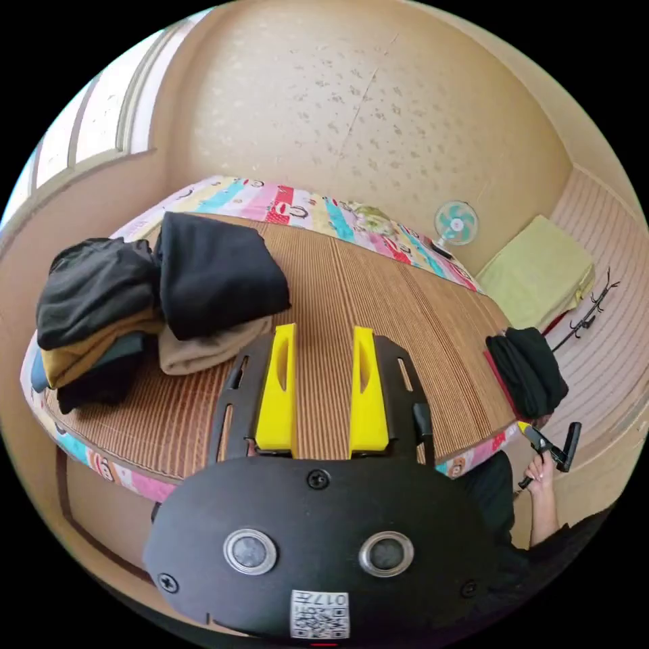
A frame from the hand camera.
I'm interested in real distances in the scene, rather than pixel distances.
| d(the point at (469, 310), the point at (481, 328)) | 0.110 m |
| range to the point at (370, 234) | 0.877 m |
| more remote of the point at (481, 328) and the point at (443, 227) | the point at (443, 227) |
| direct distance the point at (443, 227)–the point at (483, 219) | 0.610 m |
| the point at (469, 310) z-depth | 0.728 m |
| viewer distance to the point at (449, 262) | 1.125 m |
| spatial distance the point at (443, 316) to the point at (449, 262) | 0.812 m |
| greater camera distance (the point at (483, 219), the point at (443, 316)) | the point at (483, 219) |
